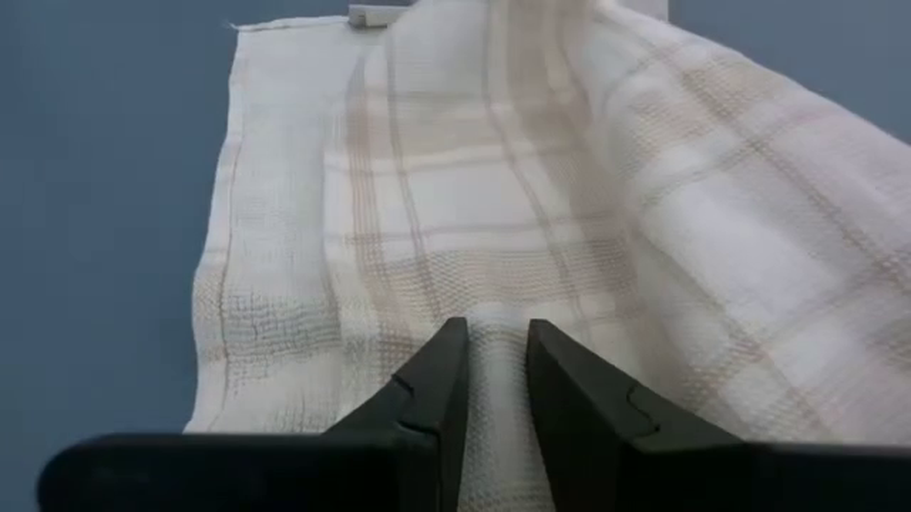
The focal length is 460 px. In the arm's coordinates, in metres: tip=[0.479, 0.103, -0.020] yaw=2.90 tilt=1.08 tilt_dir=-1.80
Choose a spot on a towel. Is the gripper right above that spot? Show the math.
Towel: at (493, 340)
Spot straight below the gripper: (501, 336)
Gap right in the image ≈ -0.001 m
Gap up in the image ≈ -0.002 m
Image right, in the arm's axes = (cos(yaw), sin(yaw)) = (cos(2.90), sin(2.90)) = (-0.971, 0.239)
Image up, in the arm's axes = (-sin(yaw), cos(yaw)) = (-0.239, -0.971)
Move = gap right * image right + gap up * image up = -0.001 * (-0.971, 0.239) + (-0.002) * (-0.239, -0.971) = (0.001, 0.002) m
New position = tip + move = (0.479, 0.103) + (0.001, 0.002) = (0.480, 0.105) m
Distance to move = sqrt(0.001^2 + 0.002^2) = 0.002 m
Lined up (within 0.02 m)? 0.002 < 0.02, so yes
